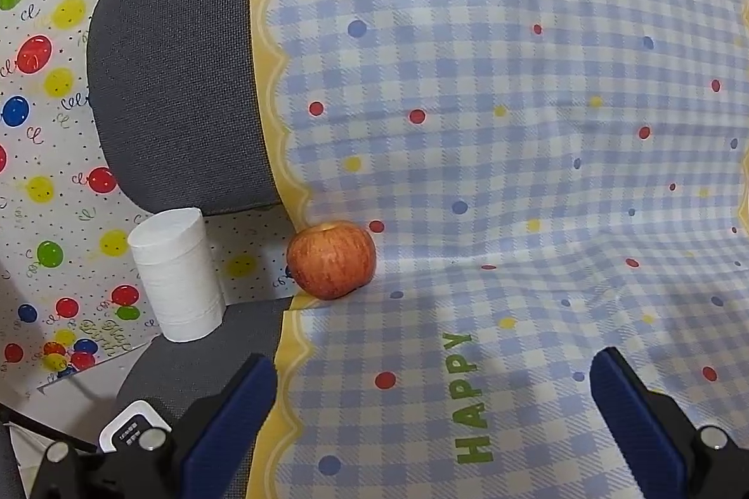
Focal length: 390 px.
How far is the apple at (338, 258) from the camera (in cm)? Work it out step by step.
Physical size ~ 8.2 cm
Edge pixels: (288, 271), (376, 250)
Apparent size = sqrt((376 - 288)**2 + (271 - 250)**2) = 90 px
Depth = focal length * physical size / apparent size = 390 * 8.2 / 90 = 35.5 cm
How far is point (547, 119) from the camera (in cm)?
34.1
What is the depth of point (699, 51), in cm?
32.5
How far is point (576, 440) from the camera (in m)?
0.220
